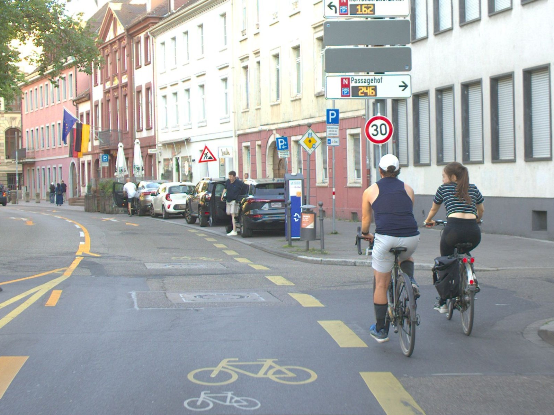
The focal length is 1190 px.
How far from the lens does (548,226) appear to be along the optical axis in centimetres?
2625

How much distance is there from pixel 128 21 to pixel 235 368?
6977 centimetres

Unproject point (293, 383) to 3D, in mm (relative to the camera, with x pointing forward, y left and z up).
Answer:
(9008, -127, -1327)

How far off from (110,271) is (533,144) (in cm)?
1136

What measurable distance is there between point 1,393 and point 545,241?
18.8 m

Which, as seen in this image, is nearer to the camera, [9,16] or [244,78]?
[9,16]

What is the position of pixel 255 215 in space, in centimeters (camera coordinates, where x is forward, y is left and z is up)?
(3295, 60, -21)

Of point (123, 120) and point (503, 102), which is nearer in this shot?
point (503, 102)

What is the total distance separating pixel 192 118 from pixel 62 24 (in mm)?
25593

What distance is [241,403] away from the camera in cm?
831

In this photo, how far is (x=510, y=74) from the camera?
27.7m

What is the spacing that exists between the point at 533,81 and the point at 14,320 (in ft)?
54.5

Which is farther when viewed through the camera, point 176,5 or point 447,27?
point 176,5

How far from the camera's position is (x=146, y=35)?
7355cm

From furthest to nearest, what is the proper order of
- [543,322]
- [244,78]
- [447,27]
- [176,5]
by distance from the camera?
[176,5] > [244,78] > [447,27] > [543,322]

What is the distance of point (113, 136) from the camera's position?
78914 millimetres

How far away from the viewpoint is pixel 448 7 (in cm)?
3160

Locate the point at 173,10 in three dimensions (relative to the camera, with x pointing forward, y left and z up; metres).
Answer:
(68.97, 6.03, 11.37)

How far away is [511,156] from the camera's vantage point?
2810 centimetres

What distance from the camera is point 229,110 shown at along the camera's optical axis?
5740 centimetres

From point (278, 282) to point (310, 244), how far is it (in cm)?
1051

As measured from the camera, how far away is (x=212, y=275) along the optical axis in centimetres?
1897

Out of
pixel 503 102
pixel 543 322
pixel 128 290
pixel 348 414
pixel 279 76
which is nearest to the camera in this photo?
pixel 348 414
